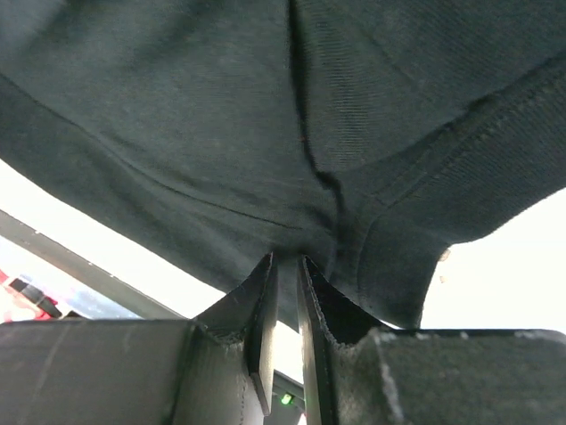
estimated depth of the spot at pixel column 120, row 145: 13.3 cm.
camera-to-spot at pixel column 190, row 169 distance: 12.4 cm.
real distance the spot at pixel column 120, row 145 to the spot at pixel column 278, row 19: 8.6 cm.
distance from camera to the spot at pixel column 278, row 19: 7.4 cm.
